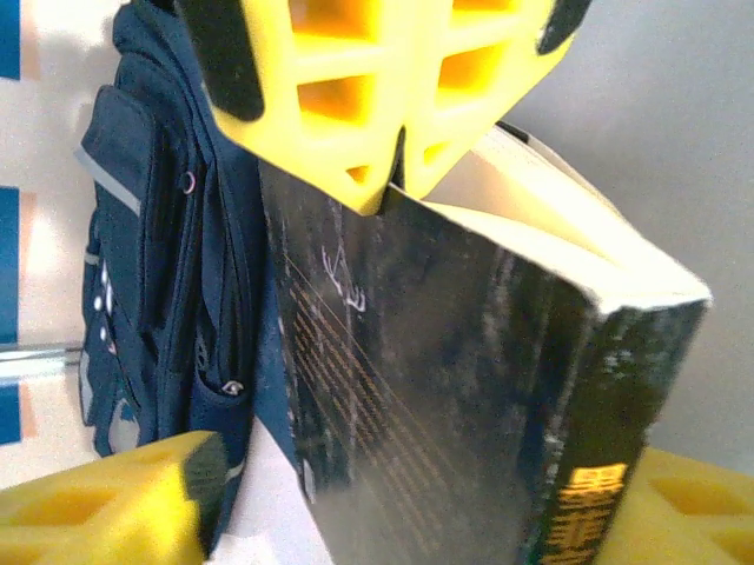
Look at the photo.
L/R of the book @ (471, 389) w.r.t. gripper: right
